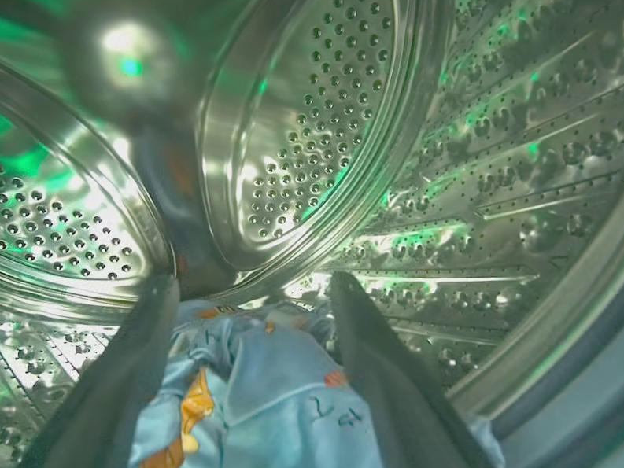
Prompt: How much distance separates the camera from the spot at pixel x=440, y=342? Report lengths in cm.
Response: The depth is 31.1 cm.

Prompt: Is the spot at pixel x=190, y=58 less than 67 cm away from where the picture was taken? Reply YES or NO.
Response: YES

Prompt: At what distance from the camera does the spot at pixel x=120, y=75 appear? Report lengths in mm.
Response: The spot at pixel x=120, y=75 sits about 286 mm away.

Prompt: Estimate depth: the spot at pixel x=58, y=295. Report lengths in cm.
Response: Its depth is about 37.5 cm.

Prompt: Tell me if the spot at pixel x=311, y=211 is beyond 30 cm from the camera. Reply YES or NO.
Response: YES

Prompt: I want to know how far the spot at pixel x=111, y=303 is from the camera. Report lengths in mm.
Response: It's about 402 mm away.

